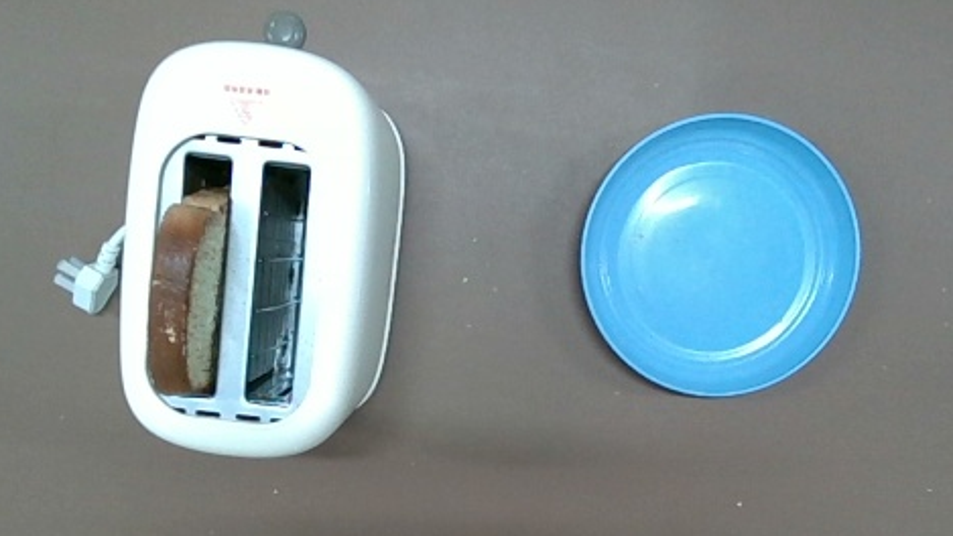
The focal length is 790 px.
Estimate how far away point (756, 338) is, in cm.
57.1
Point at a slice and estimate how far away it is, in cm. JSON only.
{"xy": [183, 283], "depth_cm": 37.0}
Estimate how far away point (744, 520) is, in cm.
60.0
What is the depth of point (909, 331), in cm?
58.3
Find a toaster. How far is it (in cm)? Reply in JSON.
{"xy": [269, 124], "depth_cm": 40.0}
